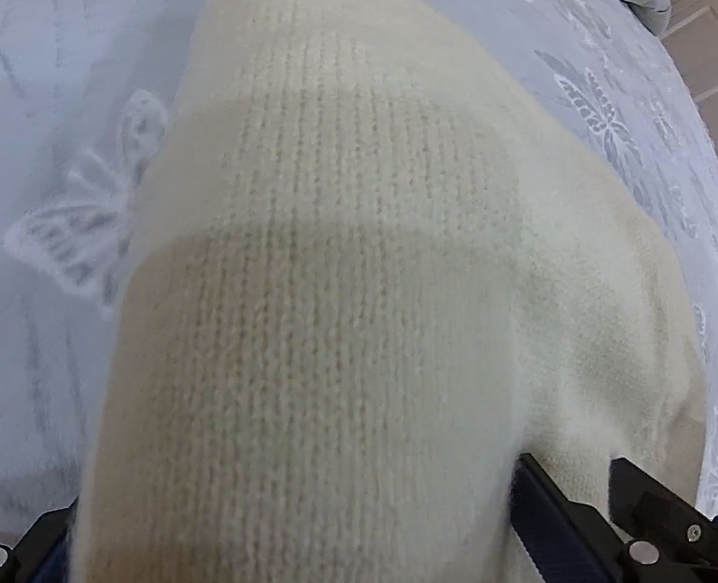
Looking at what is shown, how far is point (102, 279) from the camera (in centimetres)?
10.8

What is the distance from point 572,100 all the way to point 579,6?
1.089 ft

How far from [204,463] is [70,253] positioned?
8.1 centimetres

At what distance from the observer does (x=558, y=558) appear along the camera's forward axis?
7.7 centimetres

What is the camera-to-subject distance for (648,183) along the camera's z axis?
346 mm

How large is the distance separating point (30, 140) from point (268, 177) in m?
0.094

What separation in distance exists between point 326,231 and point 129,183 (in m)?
0.079

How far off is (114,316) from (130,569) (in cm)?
7.1

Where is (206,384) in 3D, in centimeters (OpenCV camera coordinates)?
(-2.3, 1.4, 6.4)

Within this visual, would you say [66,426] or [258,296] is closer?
[258,296]

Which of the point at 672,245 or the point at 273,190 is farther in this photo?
the point at 672,245

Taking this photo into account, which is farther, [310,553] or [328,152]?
[328,152]

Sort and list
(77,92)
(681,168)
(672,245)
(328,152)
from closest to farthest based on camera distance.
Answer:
(328,152)
(77,92)
(672,245)
(681,168)

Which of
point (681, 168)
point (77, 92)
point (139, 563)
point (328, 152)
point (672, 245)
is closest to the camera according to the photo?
point (139, 563)

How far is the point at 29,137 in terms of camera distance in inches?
4.15

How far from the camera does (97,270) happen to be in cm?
10.8

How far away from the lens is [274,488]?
0.200 feet

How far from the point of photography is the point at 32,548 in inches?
2.28

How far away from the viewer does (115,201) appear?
115 millimetres

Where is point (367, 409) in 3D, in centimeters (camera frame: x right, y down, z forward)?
(0.2, 1.9, 7.0)

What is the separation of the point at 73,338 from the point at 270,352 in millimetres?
70

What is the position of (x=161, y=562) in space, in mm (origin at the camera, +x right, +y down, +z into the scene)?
(-30, 42, 55)

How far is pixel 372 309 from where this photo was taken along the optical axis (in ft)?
0.246
